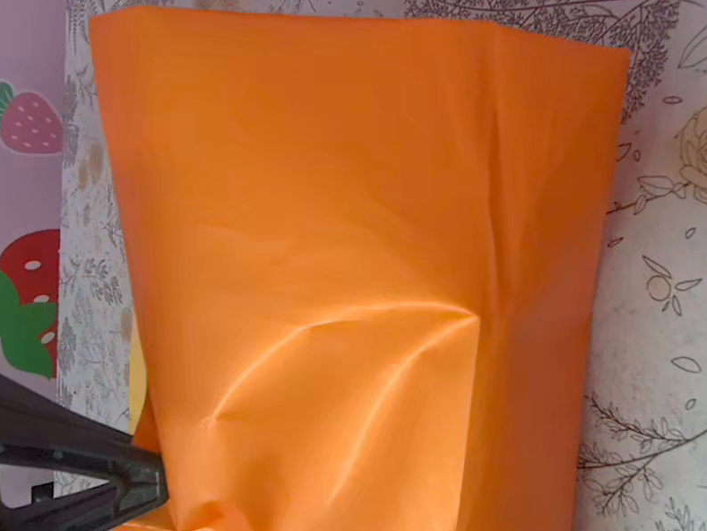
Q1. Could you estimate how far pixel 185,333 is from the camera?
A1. I'd say 176 millimeters.

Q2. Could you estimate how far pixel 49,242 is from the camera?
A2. I'd say 775 millimeters.

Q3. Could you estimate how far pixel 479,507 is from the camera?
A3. I'd say 140 millimeters.

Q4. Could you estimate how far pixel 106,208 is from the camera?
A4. I'd say 600 millimeters.

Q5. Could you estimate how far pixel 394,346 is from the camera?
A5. I'd say 154 millimeters.

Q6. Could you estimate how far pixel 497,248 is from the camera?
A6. I'd say 138 millimeters.

